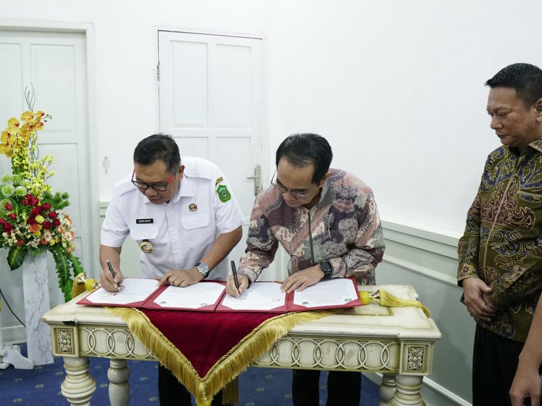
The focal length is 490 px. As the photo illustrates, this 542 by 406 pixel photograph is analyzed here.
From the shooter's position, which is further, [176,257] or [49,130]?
[49,130]

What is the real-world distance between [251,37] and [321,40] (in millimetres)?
767

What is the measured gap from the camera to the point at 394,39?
8.88 feet

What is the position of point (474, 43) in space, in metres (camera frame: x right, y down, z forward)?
(0.91, -0.71, 2.22)

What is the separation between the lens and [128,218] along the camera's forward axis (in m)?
2.16

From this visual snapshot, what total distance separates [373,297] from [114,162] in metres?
2.45

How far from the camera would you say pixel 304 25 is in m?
3.55

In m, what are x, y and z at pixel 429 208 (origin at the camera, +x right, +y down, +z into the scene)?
(0.81, 0.03, 2.54)

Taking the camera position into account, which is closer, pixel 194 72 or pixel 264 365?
pixel 264 365

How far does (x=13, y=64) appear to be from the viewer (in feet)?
10.9

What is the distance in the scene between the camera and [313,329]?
154cm

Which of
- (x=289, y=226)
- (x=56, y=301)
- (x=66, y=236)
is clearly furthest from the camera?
(x=56, y=301)

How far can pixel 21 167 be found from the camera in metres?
2.95

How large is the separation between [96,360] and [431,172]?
244 cm

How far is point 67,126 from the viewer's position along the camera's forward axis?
11.5 feet

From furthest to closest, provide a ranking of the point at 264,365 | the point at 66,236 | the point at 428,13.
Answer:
the point at 66,236 > the point at 428,13 > the point at 264,365

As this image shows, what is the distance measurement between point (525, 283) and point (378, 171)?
1469 millimetres

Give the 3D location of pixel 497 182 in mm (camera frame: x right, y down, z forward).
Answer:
(767, -69, 1695)

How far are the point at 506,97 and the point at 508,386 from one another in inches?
36.9

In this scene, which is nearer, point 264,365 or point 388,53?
point 264,365

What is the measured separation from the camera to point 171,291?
1.82 meters

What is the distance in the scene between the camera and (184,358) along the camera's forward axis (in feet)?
5.17

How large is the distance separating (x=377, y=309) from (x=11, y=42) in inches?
121
